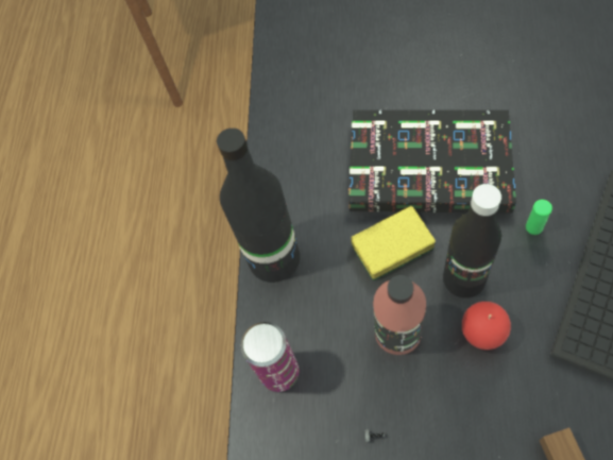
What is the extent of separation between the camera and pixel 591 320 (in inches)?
33.62

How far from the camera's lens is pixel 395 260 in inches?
35.90

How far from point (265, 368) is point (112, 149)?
1276 millimetres

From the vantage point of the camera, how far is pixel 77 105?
1.962 metres

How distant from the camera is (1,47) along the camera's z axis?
2098 mm

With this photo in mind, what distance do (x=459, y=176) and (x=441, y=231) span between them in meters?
0.084

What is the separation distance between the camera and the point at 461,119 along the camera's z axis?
1.002 metres

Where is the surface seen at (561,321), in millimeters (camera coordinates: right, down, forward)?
(339, 121, 868)

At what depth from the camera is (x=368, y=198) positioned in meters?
0.958

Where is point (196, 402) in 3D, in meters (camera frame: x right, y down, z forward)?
(-0.252, 0.394, 1.530)

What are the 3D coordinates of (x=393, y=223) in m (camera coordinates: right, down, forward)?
(0.124, -0.009, 0.938)

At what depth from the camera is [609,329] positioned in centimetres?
84.6

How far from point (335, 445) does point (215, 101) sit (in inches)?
50.80

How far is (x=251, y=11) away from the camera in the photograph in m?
2.060

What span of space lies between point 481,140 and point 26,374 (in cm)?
121.5

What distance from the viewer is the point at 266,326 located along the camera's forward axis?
0.776 meters

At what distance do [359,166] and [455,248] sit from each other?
242mm
